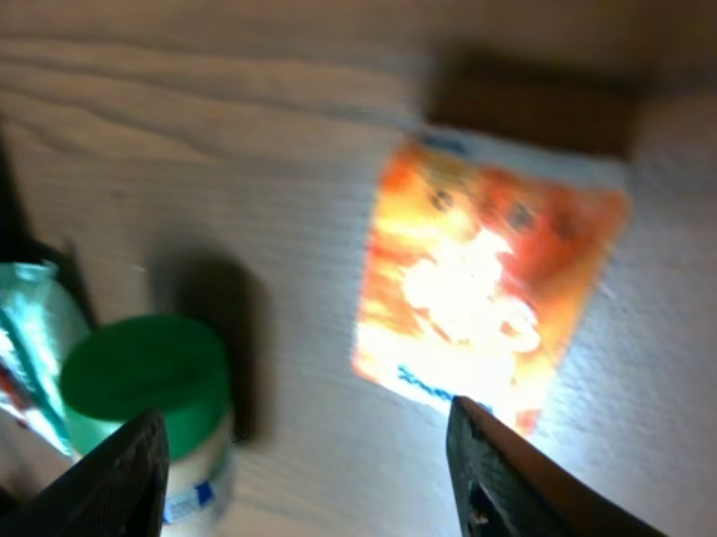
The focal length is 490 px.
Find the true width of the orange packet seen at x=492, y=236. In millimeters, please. 49 mm
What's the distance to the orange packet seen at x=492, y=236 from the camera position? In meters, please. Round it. 0.10 m
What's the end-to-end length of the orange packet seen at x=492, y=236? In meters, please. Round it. 0.07 m
